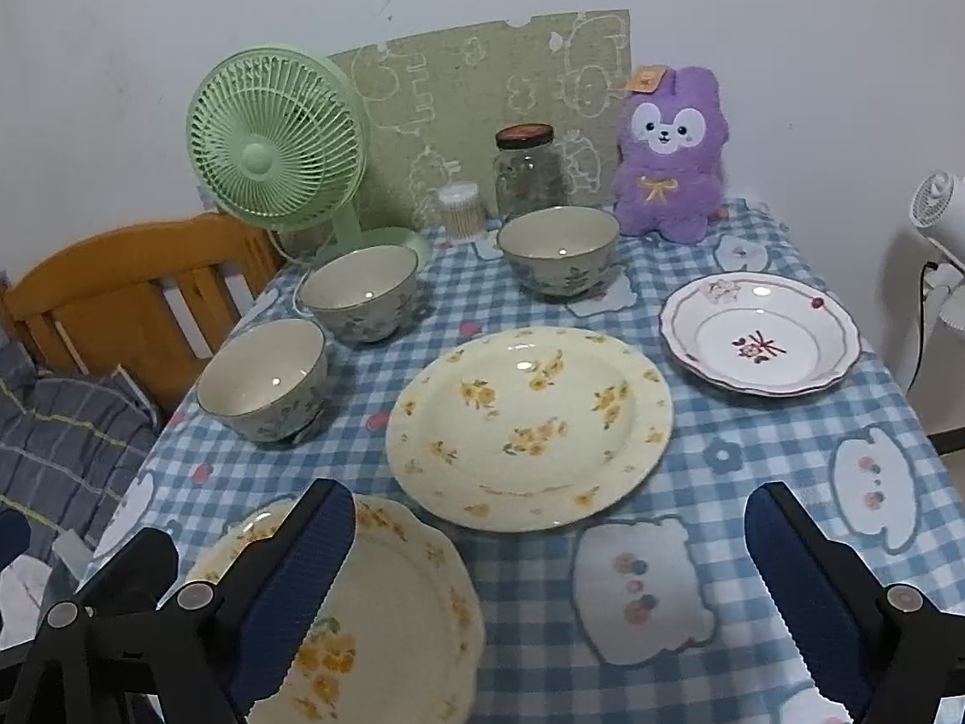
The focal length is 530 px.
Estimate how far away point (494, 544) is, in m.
0.321
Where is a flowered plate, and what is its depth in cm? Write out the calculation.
Pixel: (532, 428)
Edge pixels: (387, 450), (672, 409)
Size in pixels = sqrt((672 - 387)^2 + (450 - 409)^2) = 288 px
Actual size: about 20.1 cm
Depth = focal length * actual size / size in pixels = 530 * 20.1 / 288 = 37.0 cm
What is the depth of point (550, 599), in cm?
28.6
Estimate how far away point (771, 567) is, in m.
0.098
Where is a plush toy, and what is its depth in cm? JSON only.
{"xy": [673, 132], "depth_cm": 57.3}
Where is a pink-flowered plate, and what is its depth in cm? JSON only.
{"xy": [750, 332], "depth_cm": 45.6}
